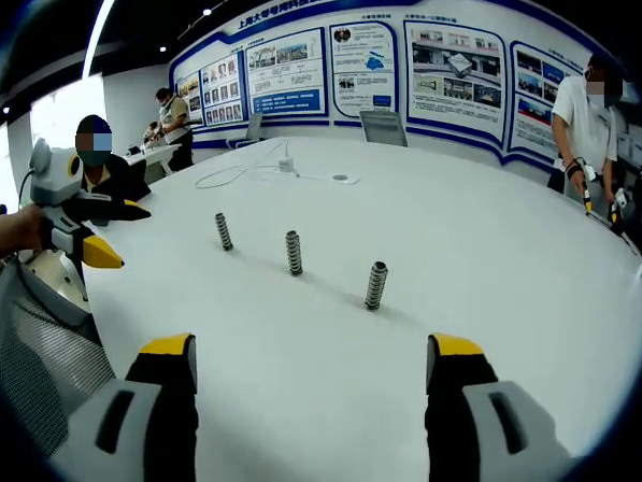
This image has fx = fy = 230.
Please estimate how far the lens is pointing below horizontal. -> 35°
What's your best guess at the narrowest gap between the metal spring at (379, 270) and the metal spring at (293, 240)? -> 8.6 centimetres
